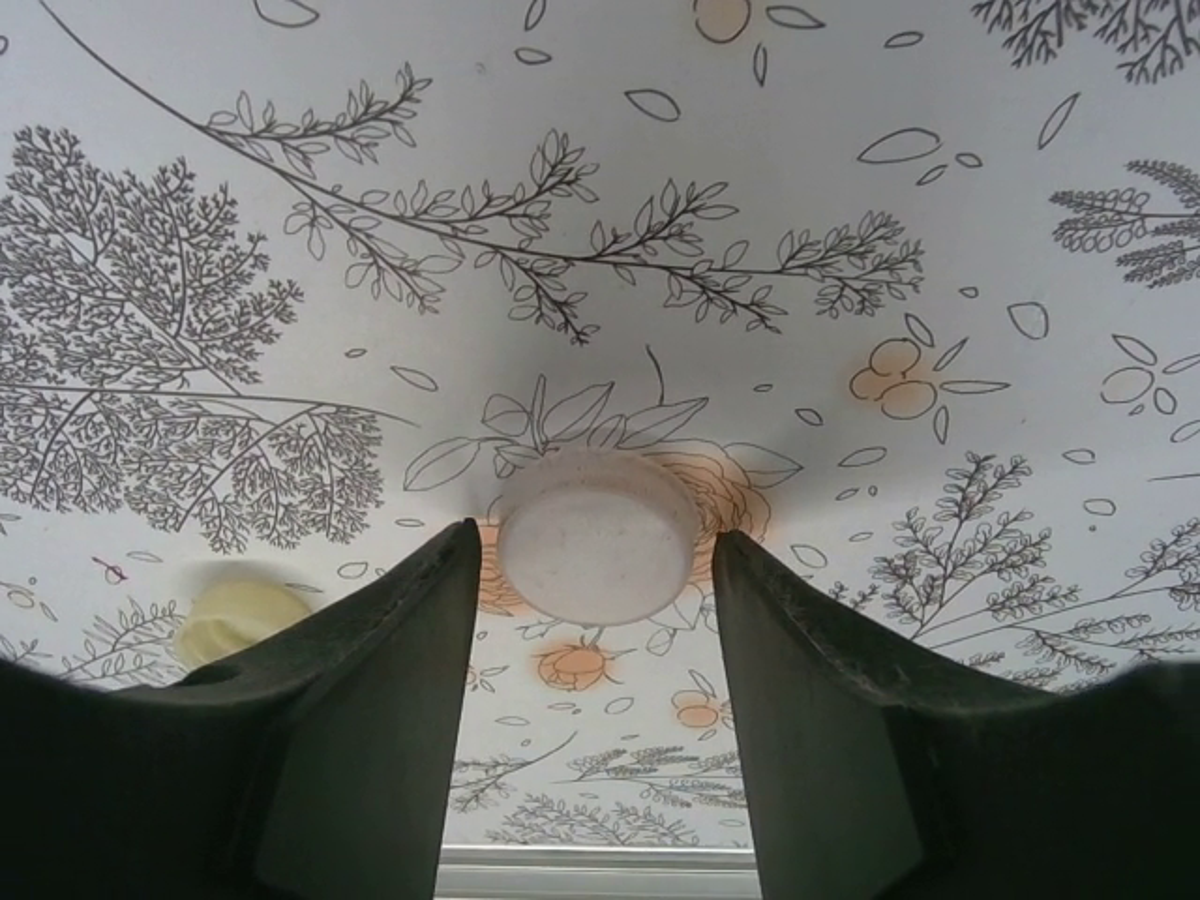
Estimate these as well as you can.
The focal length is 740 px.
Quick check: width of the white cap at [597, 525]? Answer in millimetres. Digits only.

37

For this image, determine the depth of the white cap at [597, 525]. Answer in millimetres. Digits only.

137

